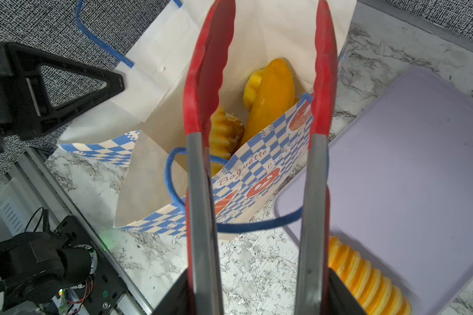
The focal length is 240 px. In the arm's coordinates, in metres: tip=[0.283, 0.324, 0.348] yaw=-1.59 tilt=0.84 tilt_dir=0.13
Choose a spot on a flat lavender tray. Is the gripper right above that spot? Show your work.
Flat lavender tray: at (426, 169)
Where the gripper would land: (289, 251)
Gap right in the picture ≈ 0.235 m
Gap up in the picture ≈ 0.120 m
Picture right, in the arm's axes = (cos(yaw), sin(yaw)) = (cos(-1.59), sin(-1.59)) = (-0.019, -1.000)
Picture up, in the arm's axes = (-sin(yaw), cos(yaw)) = (1.000, -0.019)
Move = gap right × picture right + gap up × picture up = 0.235 × (-0.019, -1.000) + 0.120 × (1.000, -0.019) = (0.116, -0.237) m
Goal = tip + move = (0.283, 0.324) + (0.116, -0.237) = (0.399, 0.087) m
Distance to move = √(0.116² + (-0.237)²) = 0.264 m
Lined up (within 0.02 m)? 0.264 ≥ 0.02, so no
